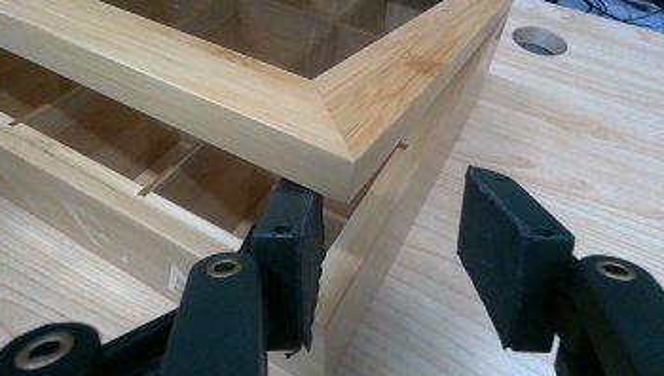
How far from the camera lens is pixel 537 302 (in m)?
0.075

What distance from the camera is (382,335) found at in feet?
0.628

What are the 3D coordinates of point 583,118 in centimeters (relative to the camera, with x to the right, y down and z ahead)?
(18.7, -5.1, 29.5)

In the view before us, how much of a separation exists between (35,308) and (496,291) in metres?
0.209

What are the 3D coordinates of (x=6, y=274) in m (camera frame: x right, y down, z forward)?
(-0.159, 0.042, 0.208)

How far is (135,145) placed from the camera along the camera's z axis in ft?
0.753

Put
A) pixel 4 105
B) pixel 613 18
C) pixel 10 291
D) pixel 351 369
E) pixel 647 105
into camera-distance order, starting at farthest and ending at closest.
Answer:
1. pixel 613 18
2. pixel 647 105
3. pixel 4 105
4. pixel 10 291
5. pixel 351 369

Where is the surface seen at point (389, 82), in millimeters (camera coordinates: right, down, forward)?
(18, -33, 126)

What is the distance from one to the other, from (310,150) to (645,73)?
0.377 meters

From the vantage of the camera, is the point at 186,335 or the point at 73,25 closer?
the point at 186,335

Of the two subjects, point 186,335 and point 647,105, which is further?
point 647,105

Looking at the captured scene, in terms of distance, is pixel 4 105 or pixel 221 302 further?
pixel 4 105

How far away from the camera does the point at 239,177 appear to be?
20.2cm

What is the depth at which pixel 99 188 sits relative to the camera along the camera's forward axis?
0.495ft

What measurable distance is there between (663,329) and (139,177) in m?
0.244

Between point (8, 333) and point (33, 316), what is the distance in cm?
1.0

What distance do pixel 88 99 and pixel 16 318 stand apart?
0.345ft

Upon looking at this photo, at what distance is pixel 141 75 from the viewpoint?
102mm

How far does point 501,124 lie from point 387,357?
0.187 m

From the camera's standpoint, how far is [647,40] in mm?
370

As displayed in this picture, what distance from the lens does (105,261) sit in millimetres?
213

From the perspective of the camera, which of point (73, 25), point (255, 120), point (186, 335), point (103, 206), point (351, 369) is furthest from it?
point (351, 369)

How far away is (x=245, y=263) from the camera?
0.072 metres
